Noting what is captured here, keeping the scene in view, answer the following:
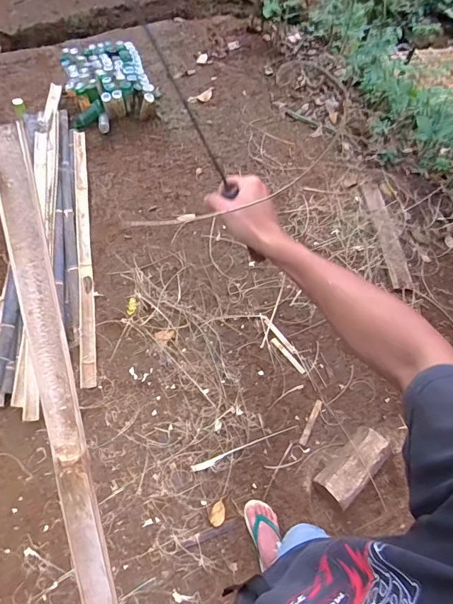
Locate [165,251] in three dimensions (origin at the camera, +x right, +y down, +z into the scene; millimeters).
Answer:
(-308, -248, 2027)

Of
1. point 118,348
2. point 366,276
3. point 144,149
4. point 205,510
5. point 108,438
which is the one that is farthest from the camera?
point 144,149

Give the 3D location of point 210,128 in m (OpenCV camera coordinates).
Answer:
(-0.107, -1.065, 2.596)

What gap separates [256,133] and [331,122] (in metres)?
0.506

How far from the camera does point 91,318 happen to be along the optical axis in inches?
71.05

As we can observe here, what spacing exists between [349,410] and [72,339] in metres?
1.208

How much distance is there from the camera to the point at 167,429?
61.00 inches

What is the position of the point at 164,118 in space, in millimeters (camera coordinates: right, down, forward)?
(-401, -1156, 2648)

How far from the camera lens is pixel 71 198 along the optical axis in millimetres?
2189

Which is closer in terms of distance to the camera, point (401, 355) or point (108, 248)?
point (401, 355)

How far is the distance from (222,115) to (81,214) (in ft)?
3.867

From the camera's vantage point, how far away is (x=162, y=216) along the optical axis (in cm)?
217.2

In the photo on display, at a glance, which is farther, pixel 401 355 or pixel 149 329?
pixel 149 329

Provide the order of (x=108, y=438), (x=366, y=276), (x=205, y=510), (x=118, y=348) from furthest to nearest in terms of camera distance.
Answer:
1. (x=366, y=276)
2. (x=118, y=348)
3. (x=108, y=438)
4. (x=205, y=510)

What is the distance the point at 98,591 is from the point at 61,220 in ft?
6.410

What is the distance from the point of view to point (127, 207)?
2.216m

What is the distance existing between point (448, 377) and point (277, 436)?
4.051 ft

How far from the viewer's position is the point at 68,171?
2.286 metres

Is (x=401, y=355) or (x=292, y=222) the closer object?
(x=401, y=355)

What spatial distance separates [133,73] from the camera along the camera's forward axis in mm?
2578

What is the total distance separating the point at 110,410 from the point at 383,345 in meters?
1.367

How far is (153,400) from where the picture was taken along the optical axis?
5.305 feet

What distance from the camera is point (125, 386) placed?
64.99 inches
